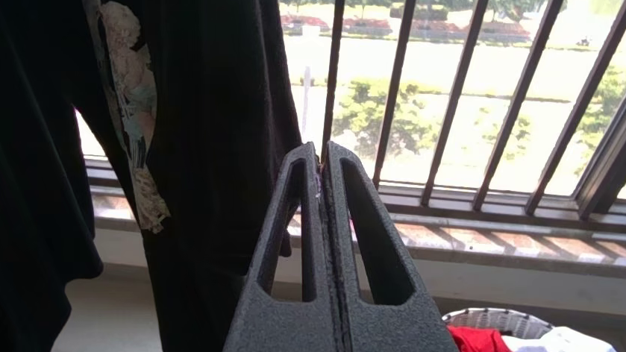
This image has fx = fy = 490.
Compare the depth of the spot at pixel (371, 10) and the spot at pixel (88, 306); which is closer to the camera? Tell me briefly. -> The spot at pixel (371, 10) is closer to the camera.
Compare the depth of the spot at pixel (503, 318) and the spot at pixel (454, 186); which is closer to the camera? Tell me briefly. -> The spot at pixel (503, 318) is closer to the camera.
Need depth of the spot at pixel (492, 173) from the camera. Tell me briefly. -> It's 112.1 centimetres away.
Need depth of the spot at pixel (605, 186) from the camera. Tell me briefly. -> Depth: 115.4 centimetres.
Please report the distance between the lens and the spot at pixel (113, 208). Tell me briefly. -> That's 117.4 centimetres.
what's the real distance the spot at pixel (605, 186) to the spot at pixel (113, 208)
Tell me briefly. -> That's roughly 115.8 centimetres.
